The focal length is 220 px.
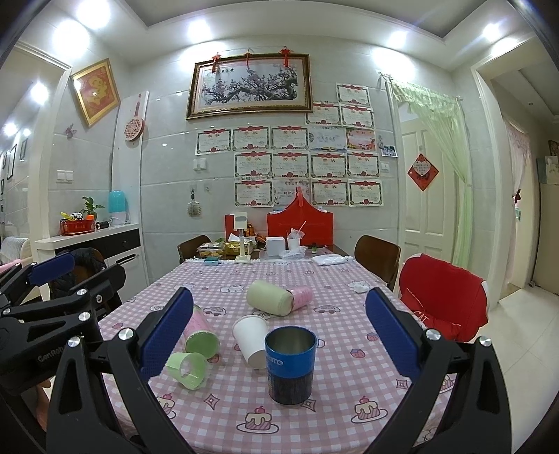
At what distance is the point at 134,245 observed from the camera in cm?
143.3

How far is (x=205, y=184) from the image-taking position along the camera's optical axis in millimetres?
1490

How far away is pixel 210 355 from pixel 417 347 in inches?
14.81

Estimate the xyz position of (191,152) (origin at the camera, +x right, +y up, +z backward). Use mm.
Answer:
(-654, 572, -1462)

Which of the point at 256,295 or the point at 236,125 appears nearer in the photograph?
the point at 256,295

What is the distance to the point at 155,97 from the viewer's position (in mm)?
1398

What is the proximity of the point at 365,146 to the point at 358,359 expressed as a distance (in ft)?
4.91

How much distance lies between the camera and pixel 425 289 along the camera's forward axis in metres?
0.62

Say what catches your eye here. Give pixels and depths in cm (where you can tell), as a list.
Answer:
- white box (275, 243): 111.5 cm
- desk (335, 353): 35.0 cm
- red chair (442, 297): 52.5 cm
- red box (299, 224)

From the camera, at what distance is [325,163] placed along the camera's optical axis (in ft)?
4.81

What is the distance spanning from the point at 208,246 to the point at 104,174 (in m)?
1.26

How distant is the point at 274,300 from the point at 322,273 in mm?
375

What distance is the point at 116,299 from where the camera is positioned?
94.5 centimetres

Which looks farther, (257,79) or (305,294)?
(257,79)

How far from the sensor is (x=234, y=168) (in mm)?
1476

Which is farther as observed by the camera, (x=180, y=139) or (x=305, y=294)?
(x=180, y=139)

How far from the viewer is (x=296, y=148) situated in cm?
145.6

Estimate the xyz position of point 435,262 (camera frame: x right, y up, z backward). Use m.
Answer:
(0.551, -0.120, -0.606)
